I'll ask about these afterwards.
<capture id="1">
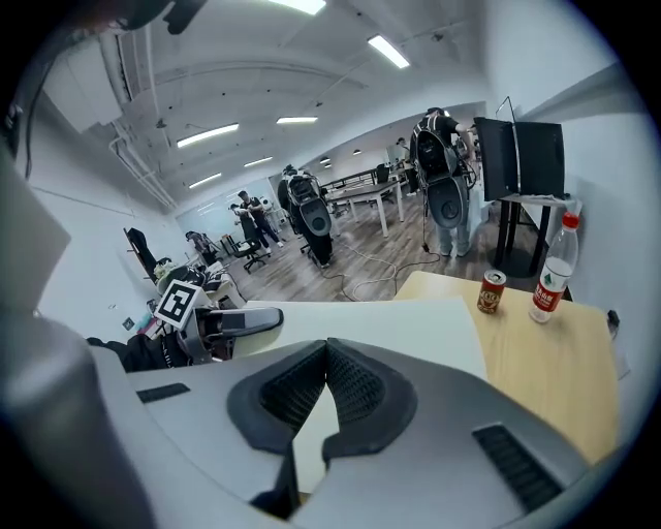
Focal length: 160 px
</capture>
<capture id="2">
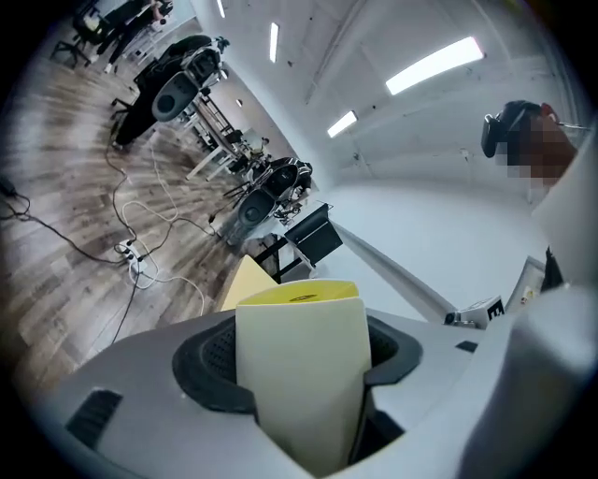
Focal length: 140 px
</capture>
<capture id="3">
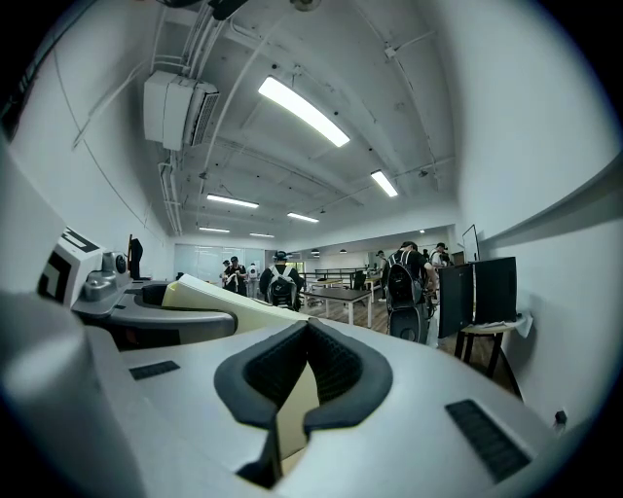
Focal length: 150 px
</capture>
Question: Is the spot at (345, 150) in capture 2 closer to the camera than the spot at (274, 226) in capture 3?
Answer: yep

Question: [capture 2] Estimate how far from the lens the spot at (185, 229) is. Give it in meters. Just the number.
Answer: 1.18

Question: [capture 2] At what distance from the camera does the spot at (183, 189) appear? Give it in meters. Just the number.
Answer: 1.46

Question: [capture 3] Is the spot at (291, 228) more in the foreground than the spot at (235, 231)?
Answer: nope

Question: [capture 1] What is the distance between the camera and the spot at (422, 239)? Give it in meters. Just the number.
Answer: 1.97

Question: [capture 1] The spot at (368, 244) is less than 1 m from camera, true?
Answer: nope

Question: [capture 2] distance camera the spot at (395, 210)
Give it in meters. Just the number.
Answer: 1.80

